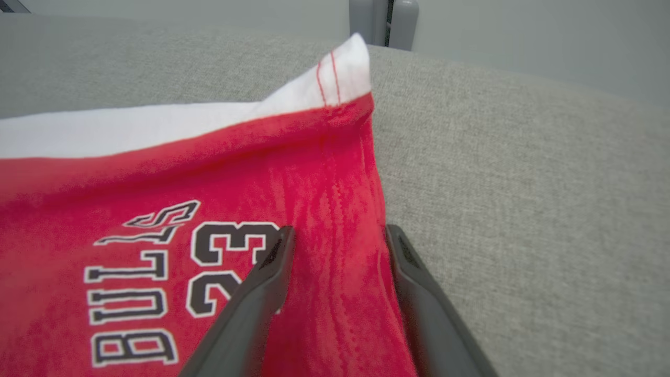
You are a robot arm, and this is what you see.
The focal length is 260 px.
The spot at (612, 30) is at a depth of 32.0 cm.
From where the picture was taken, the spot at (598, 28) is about 31.7 cm away.
